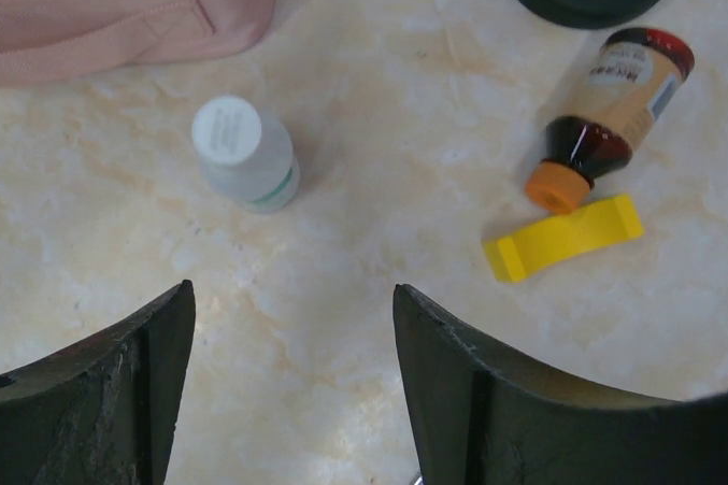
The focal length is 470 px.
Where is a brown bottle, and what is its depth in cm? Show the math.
Position in the image: (645, 62)
Opposite edges: (572, 97), (640, 143)
Size in the image = sqrt((640 - 572)^2 + (143 - 97)^2) = 82 px
Real size: about 4.0 cm
Distance = focal length * real size / size in the image = 470 * 4.0 / 82 = 22.9 cm
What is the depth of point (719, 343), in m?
0.26
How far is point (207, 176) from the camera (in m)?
0.22
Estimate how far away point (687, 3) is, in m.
0.28
